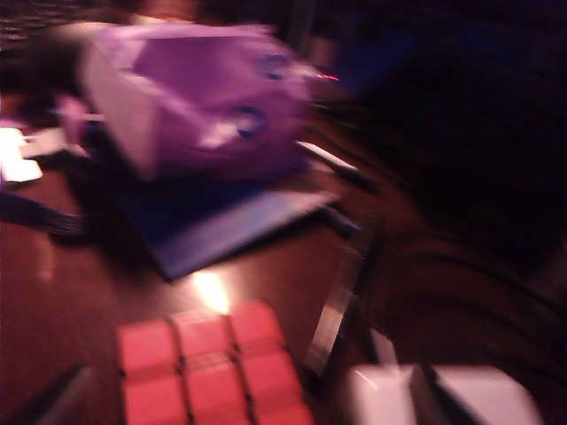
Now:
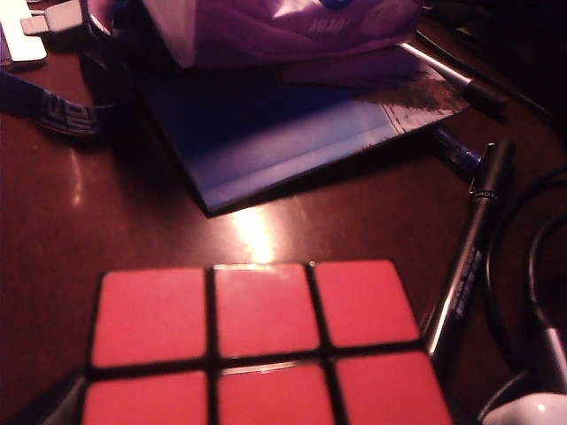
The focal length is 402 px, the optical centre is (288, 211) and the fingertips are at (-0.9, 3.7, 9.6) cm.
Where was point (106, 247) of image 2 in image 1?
[99, 311]
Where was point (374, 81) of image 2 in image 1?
[278, 175]
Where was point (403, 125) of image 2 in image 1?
[300, 206]
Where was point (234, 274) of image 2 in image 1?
[187, 324]
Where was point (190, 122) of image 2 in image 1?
[152, 217]
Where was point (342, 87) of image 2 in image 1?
[257, 181]
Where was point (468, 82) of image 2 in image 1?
[347, 168]
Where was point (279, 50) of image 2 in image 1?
[212, 164]
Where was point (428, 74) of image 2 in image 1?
[317, 168]
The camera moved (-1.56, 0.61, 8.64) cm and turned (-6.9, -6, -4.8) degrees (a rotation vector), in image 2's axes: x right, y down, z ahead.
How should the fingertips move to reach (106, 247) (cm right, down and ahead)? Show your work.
Same point in image 1: (99, 311)
Lens distortion: small
Corrected for the turn = (99, 311) rotated by (6.9, 6, 4.8) degrees = (146, 244)
Parallax in x = 146 − 106 = 40 px
Pixels from centre = 146 − 288 = -142 px
Depth = (focal length × move right − pixels from centre × move ahead) ÷ parallax = (402 × (-1.56) − (-142) × 8.64) ÷ 40 = (-627.12 − (-1226.88)) ÷ 40 = 599.76 ÷ 40 = 15.0 cm
Right of the camera = (x − centre x) × depth ÷ focal length = (106 − 288) × 15.0 ÷ 402 = -6.8 cm
Down from the camera = (y − centre y) × depth ÷ focal length = (247 − 211) × 15.0 ÷ 402 = 1.3 cm
Offset = (right, down, depth) − fingertips = (-6.8, 1.3, 15.0) − (-0.9, 3.7, 9.6) = (-5.9, -2.4, 5.4) cm
If I closed now, would that point be between the fingertips? no
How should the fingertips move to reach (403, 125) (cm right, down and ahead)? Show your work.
Same point in image 1: (300, 206)
Lens distortion: small
Corrected for the turn = (300, 206) rotated by (6.9, 6, 4.8) degrees = (345, 160)
Parallax in x = 345 − 403 = -58 px
Pixels from centre = 345 − 288 = 57 px
Depth = (focal length × move right − pixels from centre × move ahead) ÷ parallax = (402 × (-1.56) − 57 × 8.64) ÷ (-58) = (-627.12 − 492.48) ÷ (-58) = -1119.6 ÷ (-58) = 19.3 cm
Right of the camera = (x − centre x) × depth ÷ focal length = (403 − 288) × 19.3 ÷ 402 = 5.5 cm
Down from the camera = (y − centre y) × depth ÷ focal length = (125 − 211) × 19.3 ÷ 402 = -4.1 cm
Offset = (right, down, depth) − fingertips = (5.5, -4.1, 19.3) − (-0.9, 3.7, 9.6) = (6.4, -7.8, 9.7) cm
If I closed now, would that point be between the fingertips? no
